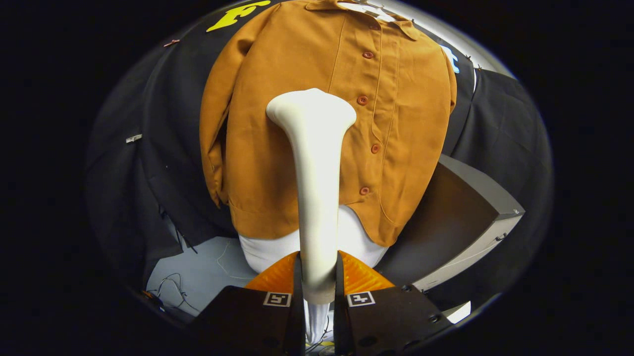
Checking: how far is the white steamer at pixel column 314, row 163 from my camera right now? Round it.

12 centimetres

Checking: how far is the brown shirt at pixel column 364, row 128 from my camera right now? Round it.

21 centimetres

Is the spot at pixel column 278, row 200 more remote from the camera than the spot at pixel column 355, row 104? Reply YES or NO.

YES

The spot at pixel column 446, row 145: less than 30 centimetres from camera? Reply YES or NO.

NO

What distance separates the spot at pixel column 385, row 161 from the camera? Round it.

24 centimetres

distance from camera to the spot at pixel column 212, row 237? Round it.

86 centimetres

The brown shirt at pixel column 364, row 128 is how far from the white steamer at pixel column 314, row 163? Round it.

13 centimetres

Estimate depth: the spot at pixel column 410, row 160. Round it.

24 centimetres

